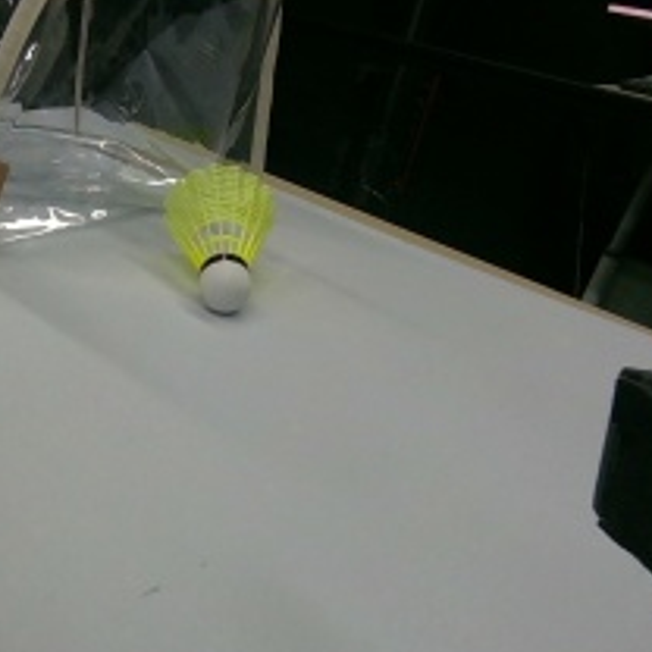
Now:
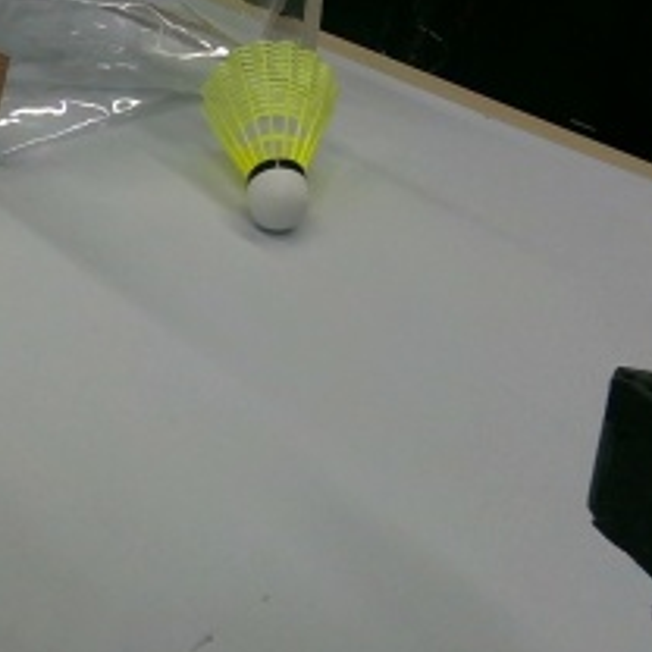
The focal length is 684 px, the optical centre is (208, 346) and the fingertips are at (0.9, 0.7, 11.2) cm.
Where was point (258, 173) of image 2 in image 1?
[209, 265]
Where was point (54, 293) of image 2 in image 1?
[35, 346]
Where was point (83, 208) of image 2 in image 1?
[61, 287]
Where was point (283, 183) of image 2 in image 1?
[229, 272]
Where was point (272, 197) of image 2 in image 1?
[219, 282]
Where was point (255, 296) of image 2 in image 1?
[204, 358]
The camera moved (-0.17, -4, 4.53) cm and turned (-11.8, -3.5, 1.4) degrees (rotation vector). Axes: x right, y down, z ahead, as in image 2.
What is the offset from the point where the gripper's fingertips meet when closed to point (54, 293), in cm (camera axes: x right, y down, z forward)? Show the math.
In image 1: (35, 346)
Lens distortion: small
Corrected for the turn = (35, 346) rotated by (11.8, 3.5, -1.4) degrees = (74, 208)
Shift in y = 208 - 293 = -85 px
Pixels from centre = 208 - 346 = -138 px
Depth = (focal length · move down - pixels from centre · move ahead) / shift = (684 · (-4) - (-138) · 4.53) / (-85) = (-2736 - (-625.14)) / (-85) = -2110.86 / (-85) = 24.8 cm
Right of the camera = (x - centre x) · depth / focal length = (54 - 208) · 24.8 / 684 = -5.6 cm
Down from the camera = (y - centre y) · depth / focal length = (293 - 346) · 24.8 / 684 = -1.9 cm
From the fingertips = (right, down, depth) - fingertips = (-5.6, -1.9, 24.8) - (0.9, 0.7, 11.2) = (-6.5, -2.6, 13.6) cm
Between the fingers? no
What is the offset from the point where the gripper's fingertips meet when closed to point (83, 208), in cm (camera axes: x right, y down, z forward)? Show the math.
In image 1: (61, 287)
Lens distortion: small
Corrected for the turn = (61, 287) rotated by (11.8, 3.5, -1.4) degrees = (96, 145)
Shift in y = 145 - 208 = -63 px
Pixels from centre = 145 - 346 = -201 px
Depth = (focal length · move down - pixels from centre · move ahead) / shift = (684 · (-4) - (-201) · 4.53) / (-63) = (-2736 - (-910.53)) / (-63) = -1825.47 / (-63) = 29.0 cm
Right of the camera = (x - centre x) · depth / focal length = (83 - 208) · 29.0 / 684 = -5.3 cm
Down from the camera = (y - centre y) · depth / focal length = (208 - 346) · 29.0 / 684 = -5.9 cm
From the fingertips = (right, down, depth) - fingertips = (-5.3, -5.9, 29.0) - (0.9, 0.7, 11.2) = (-6.2, -6.6, 17.8) cm
Between the fingers? no
